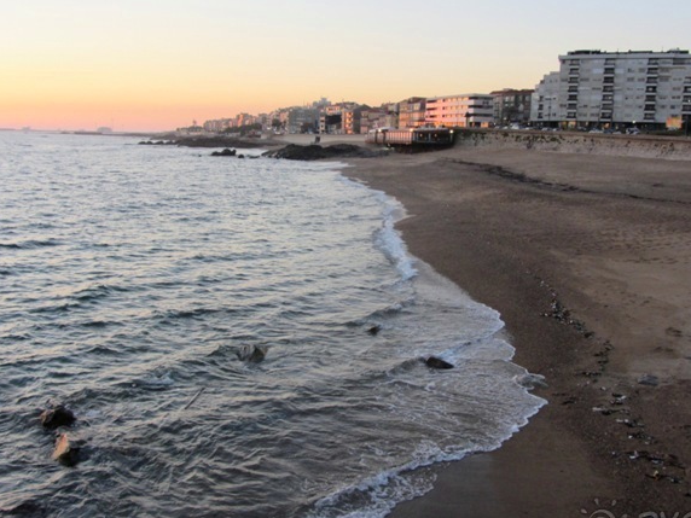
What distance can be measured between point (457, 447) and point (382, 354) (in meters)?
3.37

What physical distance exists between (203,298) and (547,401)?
849 cm

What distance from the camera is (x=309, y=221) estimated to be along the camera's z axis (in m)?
28.1

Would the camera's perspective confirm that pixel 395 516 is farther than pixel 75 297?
No

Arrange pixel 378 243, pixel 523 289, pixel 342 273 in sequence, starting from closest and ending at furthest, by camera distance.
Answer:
1. pixel 523 289
2. pixel 342 273
3. pixel 378 243

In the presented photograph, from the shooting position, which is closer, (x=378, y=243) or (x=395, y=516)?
(x=395, y=516)

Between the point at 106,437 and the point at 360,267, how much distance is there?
423 inches

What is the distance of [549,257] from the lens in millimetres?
16657

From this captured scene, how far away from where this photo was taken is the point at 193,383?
9.49 m

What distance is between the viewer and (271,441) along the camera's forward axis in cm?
768

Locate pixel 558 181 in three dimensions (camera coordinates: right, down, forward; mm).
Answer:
(12591, -4565, 36301)

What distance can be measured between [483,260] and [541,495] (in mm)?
11385

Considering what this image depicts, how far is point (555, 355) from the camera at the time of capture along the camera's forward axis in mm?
10182

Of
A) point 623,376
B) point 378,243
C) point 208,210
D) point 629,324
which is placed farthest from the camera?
point 208,210

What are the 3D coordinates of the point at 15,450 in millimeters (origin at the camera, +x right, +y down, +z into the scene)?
(-3849, 2238, 7443)

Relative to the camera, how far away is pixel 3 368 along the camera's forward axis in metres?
10.0

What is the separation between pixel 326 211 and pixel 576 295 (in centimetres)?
1947

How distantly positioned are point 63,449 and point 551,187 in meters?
30.1

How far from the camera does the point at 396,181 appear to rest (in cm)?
4779

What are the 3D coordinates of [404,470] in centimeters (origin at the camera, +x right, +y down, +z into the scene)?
(65, 233, 690)

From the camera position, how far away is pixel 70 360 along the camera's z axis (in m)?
10.5

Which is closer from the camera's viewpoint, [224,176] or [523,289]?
[523,289]

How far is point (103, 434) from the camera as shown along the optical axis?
7.82 metres
